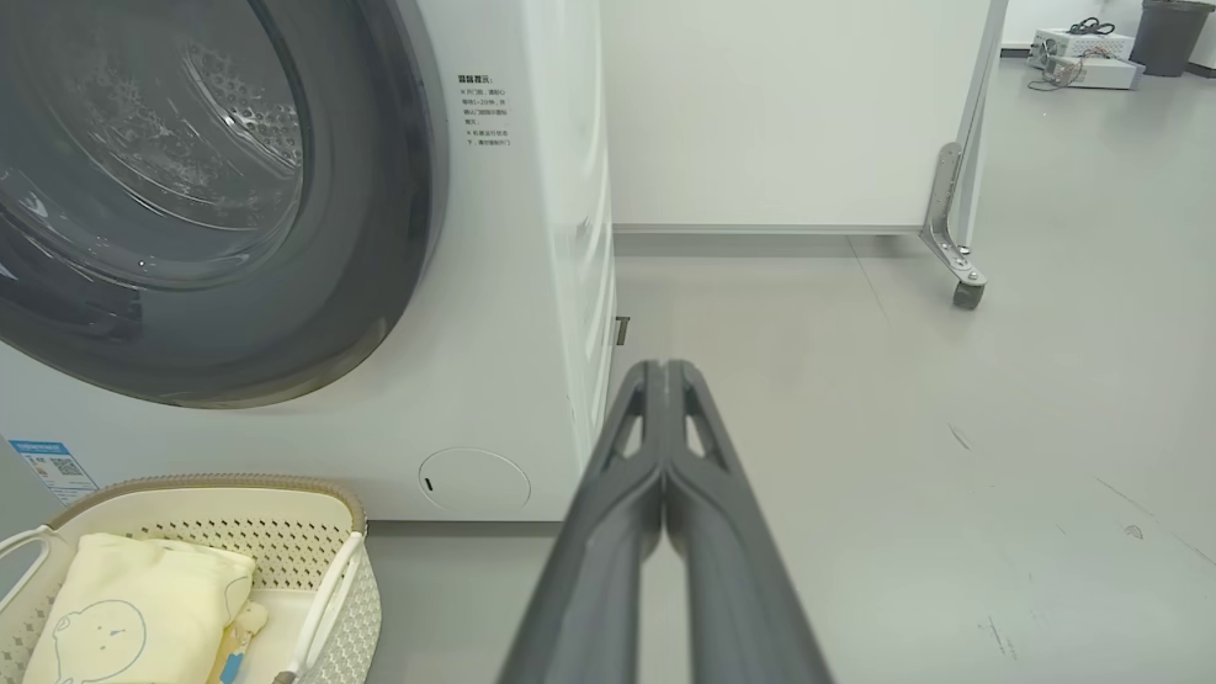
Q1. Can you tell me if the dark bin at (x=1175, y=33) is too wide for a gripper that opens to 400 millimetres?
A1. nope

Q2. What should the robot do to move the wheeled white partition at (x=812, y=53) to where the dark bin at (x=1175, y=33) is? Give the distances along the camera's left/right, up/down and forward/back.
A2. right: 1807 millimetres, then up: 807 millimetres, then forward: 1303 millimetres

